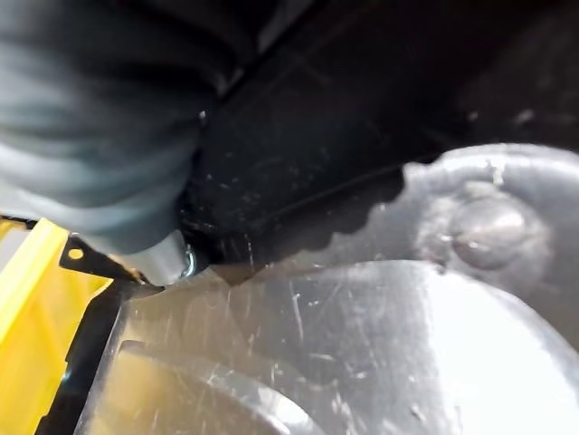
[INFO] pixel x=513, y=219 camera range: 96 mm
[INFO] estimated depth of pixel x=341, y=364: 119 mm
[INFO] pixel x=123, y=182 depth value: 94 mm
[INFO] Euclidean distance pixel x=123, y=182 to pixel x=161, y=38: 45 mm
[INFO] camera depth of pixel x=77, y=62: 67 mm
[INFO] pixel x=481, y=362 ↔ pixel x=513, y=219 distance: 48 mm
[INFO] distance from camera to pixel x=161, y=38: 70 mm
